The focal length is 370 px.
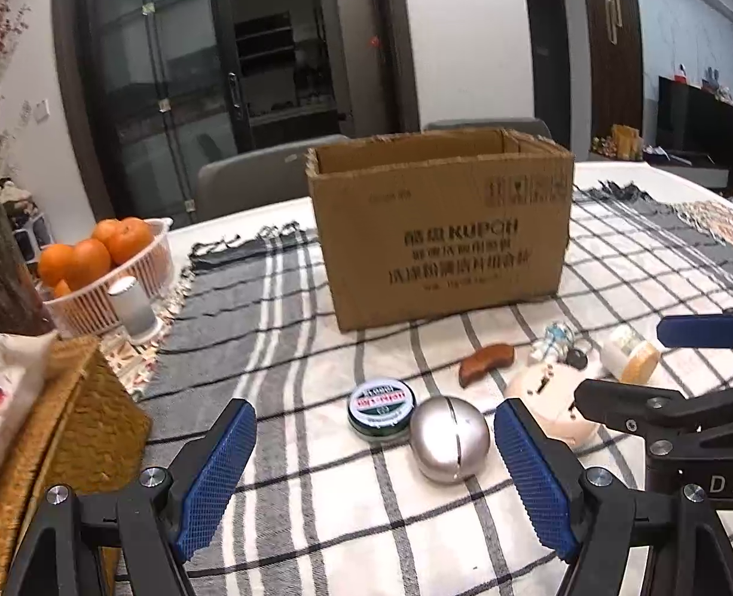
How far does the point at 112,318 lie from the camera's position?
40.6cm

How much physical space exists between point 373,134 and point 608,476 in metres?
1.812

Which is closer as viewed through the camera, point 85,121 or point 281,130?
point 85,121

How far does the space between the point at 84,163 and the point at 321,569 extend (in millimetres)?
1842

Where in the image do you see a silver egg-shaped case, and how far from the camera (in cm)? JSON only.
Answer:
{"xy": [449, 437], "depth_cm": 20.5}

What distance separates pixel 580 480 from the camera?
69 millimetres

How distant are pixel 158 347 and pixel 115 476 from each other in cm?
18.2

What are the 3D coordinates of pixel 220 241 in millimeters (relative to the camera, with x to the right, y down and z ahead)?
(-254, -99, 599)

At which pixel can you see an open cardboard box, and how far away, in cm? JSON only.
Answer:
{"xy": [442, 226], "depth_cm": 29.1}

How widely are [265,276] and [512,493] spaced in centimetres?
38.1

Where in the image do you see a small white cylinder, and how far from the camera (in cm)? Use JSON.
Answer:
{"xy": [131, 301], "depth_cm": 35.9}

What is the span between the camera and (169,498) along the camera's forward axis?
0.068 m

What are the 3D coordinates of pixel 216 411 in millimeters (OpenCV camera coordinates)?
(-126, 94, 279)

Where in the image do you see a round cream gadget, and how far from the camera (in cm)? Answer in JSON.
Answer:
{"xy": [550, 400], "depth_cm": 20.5}

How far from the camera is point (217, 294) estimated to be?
44.5 cm

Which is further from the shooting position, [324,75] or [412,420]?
[324,75]

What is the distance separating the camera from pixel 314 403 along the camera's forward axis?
0.279 meters

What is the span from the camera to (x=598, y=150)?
7.559ft

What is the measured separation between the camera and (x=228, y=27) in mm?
1154

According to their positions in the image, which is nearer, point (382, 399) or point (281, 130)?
point (382, 399)

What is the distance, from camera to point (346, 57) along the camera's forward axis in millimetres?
1455

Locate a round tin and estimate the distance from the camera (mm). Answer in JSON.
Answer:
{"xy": [381, 403], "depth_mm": 248}

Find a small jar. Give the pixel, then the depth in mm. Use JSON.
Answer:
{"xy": [631, 356], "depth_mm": 222}
